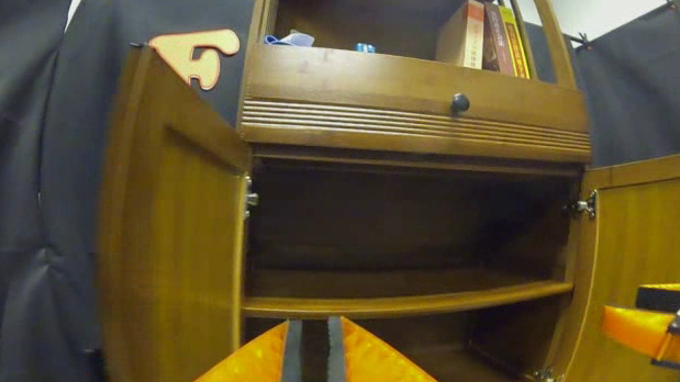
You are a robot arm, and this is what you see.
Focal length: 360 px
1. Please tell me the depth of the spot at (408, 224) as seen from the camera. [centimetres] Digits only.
78.6
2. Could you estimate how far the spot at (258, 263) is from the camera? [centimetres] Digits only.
74.4
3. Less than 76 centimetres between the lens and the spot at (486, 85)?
Yep.
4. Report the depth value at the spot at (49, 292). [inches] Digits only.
25.6
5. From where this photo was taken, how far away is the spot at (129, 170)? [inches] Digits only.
5.7
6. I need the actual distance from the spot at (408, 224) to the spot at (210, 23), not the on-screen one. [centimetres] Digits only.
84.5
